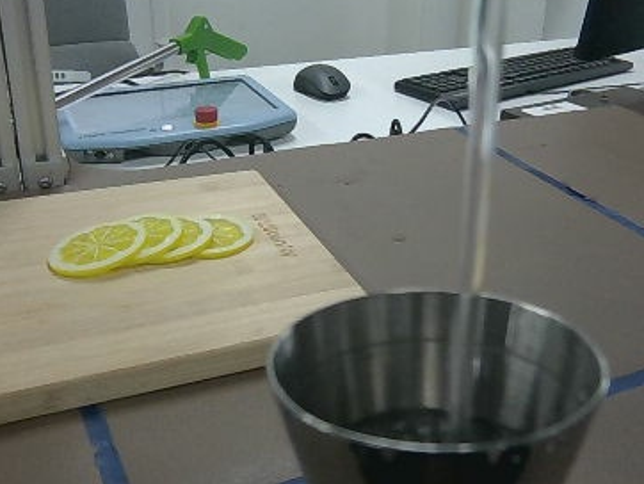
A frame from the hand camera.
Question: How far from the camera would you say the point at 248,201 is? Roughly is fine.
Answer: Approx. 59 cm.

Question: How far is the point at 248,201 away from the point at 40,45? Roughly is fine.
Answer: Approx. 19 cm.

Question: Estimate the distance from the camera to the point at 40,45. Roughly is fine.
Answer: Approx. 60 cm.

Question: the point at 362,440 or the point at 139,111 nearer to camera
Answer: The point at 362,440.

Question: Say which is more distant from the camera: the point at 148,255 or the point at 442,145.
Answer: The point at 442,145.

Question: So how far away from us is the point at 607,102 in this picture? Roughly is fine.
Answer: Approx. 102 cm.

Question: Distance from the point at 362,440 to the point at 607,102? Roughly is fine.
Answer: Approx. 98 cm.

